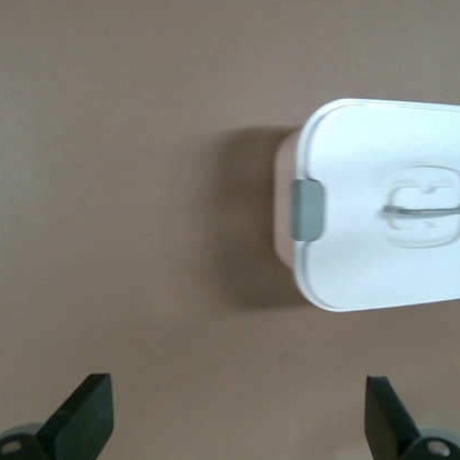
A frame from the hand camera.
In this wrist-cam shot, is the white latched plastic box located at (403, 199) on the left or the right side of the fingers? right
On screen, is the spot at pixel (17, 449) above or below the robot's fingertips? below
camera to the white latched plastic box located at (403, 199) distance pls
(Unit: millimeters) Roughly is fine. 497
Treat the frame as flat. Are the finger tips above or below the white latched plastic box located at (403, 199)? below
